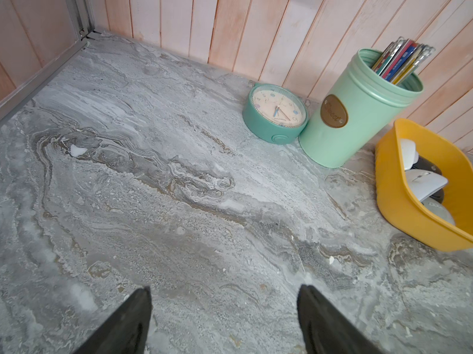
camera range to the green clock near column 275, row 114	0.36 m.
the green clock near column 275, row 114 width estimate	0.11 m.
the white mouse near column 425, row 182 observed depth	0.33 m.
